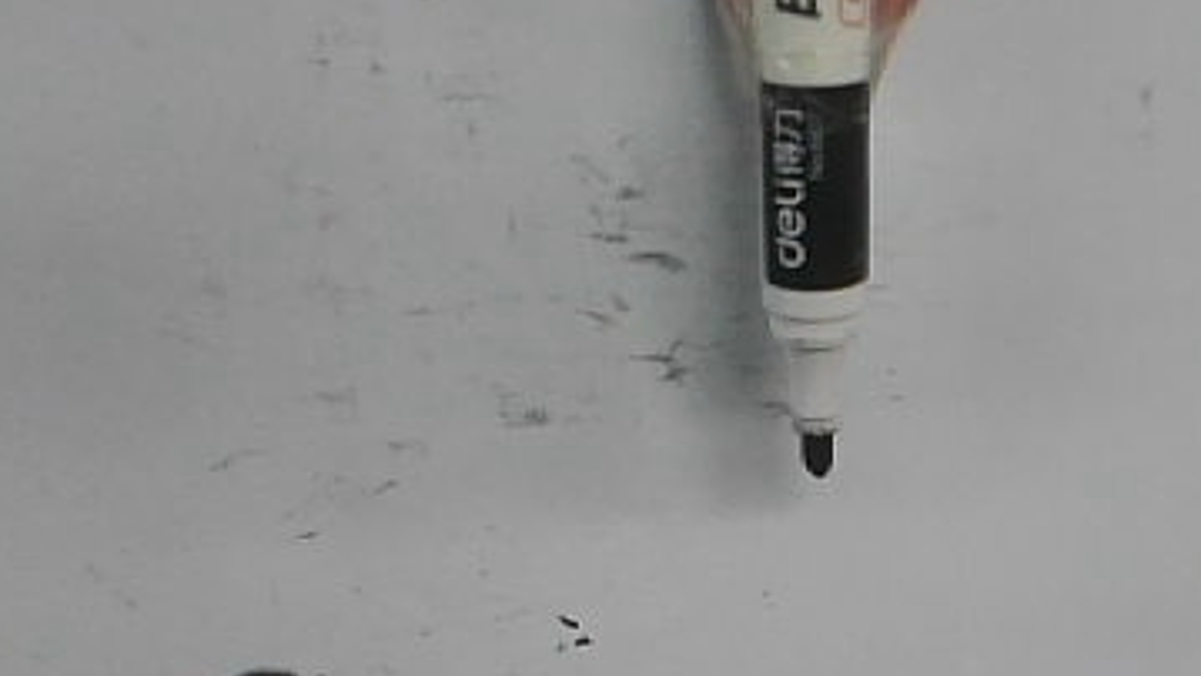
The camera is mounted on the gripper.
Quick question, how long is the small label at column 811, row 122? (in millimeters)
27 mm
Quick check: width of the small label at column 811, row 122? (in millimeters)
14 mm
